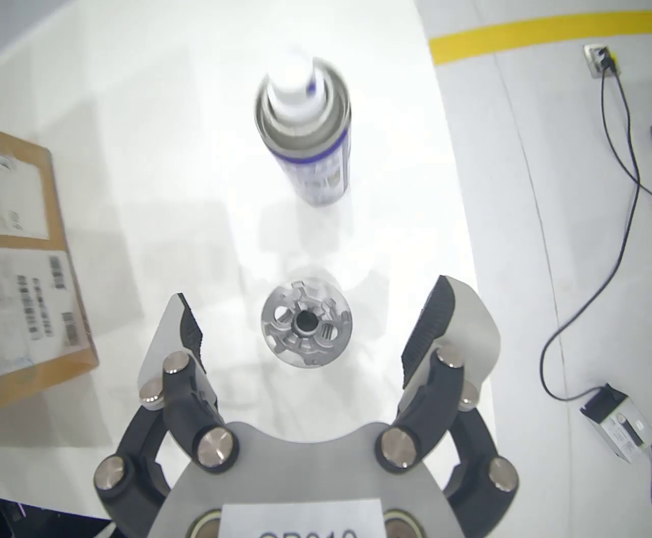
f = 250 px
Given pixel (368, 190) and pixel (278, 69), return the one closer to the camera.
pixel (278, 69)

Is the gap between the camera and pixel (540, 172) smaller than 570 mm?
no

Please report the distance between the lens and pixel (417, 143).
189 mm

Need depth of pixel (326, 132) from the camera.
107 mm

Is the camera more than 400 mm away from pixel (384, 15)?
no

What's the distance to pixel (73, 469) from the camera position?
251 mm

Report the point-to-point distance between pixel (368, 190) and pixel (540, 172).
880 mm

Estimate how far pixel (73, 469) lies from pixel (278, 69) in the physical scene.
436 mm

